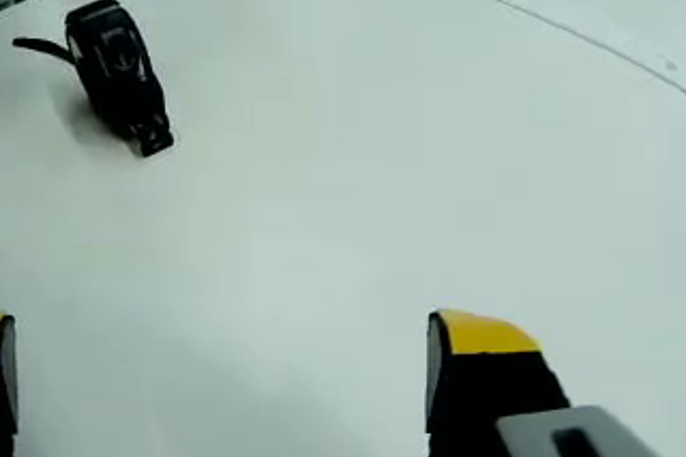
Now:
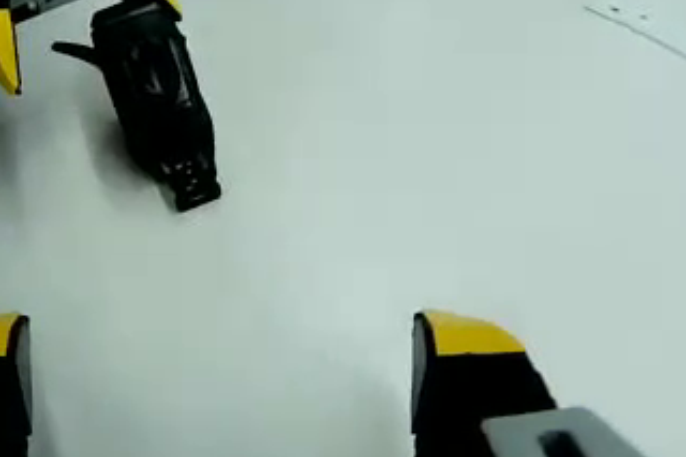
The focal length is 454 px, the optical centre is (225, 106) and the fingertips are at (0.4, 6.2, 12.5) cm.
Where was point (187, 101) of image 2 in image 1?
[143, 76]
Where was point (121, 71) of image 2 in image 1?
[92, 54]
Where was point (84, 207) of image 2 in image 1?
[59, 162]
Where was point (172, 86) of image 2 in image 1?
[134, 64]
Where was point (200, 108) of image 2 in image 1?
[153, 80]
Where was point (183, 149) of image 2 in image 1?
[143, 113]
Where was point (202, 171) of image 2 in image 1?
[158, 126]
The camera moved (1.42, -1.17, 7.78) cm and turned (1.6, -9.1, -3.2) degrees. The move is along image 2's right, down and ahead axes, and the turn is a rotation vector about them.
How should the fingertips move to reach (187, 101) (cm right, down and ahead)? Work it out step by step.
In image 1: (143, 76)
Lens distortion: small
With the camera's turn undone = (143, 76) rotated by (-1.6, 9.1, 3.2) degrees = (217, 87)
Shift in x = 217 - 187 = 30 px
Pixels from centre = 217 - 225 = -8 px
Depth = (focal length * move right - pixels from centre * move ahead) / shift = (454 * 1.42 - (-8) * 7.78) / 30 = (644.68 - (-62.24)) / 30 = 706.92 / 30 = 23.6 cm
Right of the camera = (x - centre x) * depth / focal length = (187 - 225) * 23.6 / 454 = -2.0 cm
Down from the camera = (y - centre y) * depth / focal length = (101 - 106) * 23.6 / 454 = -0.3 cm
From the fingertips = (right, down, depth) - fingertips = (-2.0, -0.3, 23.6) - (0.4, 6.2, 12.5) = (-2.4, -6.5, 11.1) cm
Between the fingers? no
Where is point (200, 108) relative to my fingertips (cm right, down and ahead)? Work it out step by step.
In image 1: (153, 80)
Lens distortion: small
With the camera's turn undone = (153, 80) rotated by (-1.6, 9.1, 3.2) degrees = (227, 91)
Shift in x = 227 - 200 = 27 px
Pixels from centre = 227 - 225 = 2 px
Depth = (focal length * move right - pixels from centre * move ahead) / shift = (454 * 1.42 - 2 * 7.78) / 27 = (644.68 - 15.56) / 27 = 629.12 / 27 = 23.3 cm
Right of the camera = (x - centre x) * depth / focal length = (200 - 225) * 23.3 / 454 = -1.3 cm
Down from the camera = (y - centre y) * depth / focal length = (108 - 106) * 23.3 / 454 = 0.1 cm
From the fingertips = (right, down, depth) - fingertips = (-1.3, 0.1, 23.3) - (0.4, 6.2, 12.5) = (-1.7, -6.1, 10.8) cm
Between the fingers? no
